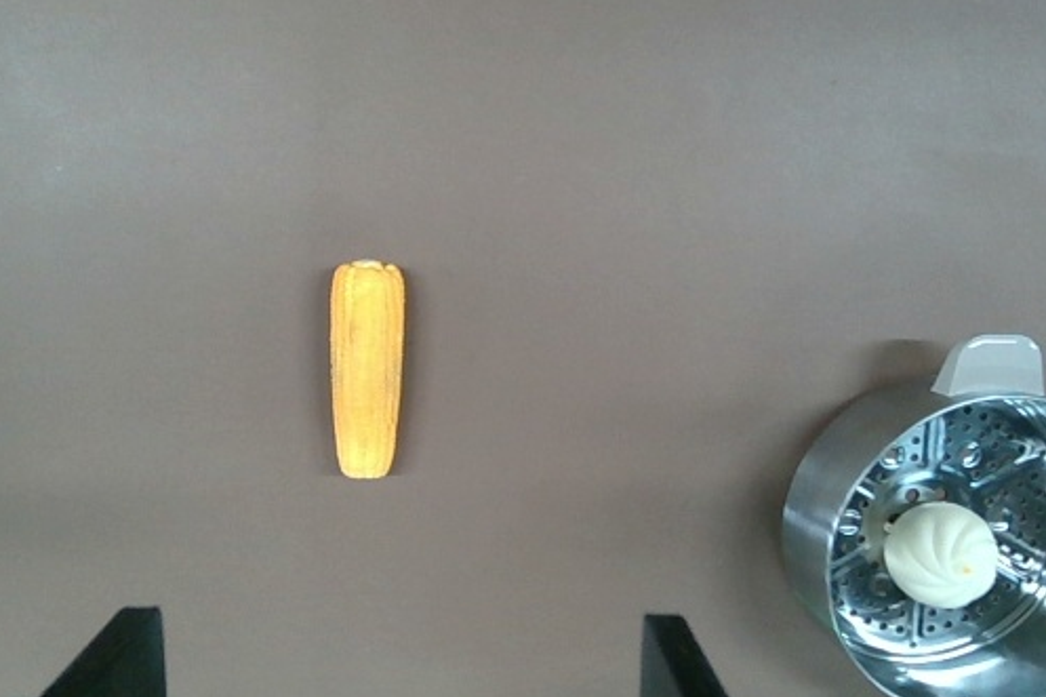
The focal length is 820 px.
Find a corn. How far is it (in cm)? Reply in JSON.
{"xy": [367, 289], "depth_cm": 55.3}
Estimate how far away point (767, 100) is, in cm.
59.0
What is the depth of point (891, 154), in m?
0.599
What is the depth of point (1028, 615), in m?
0.636
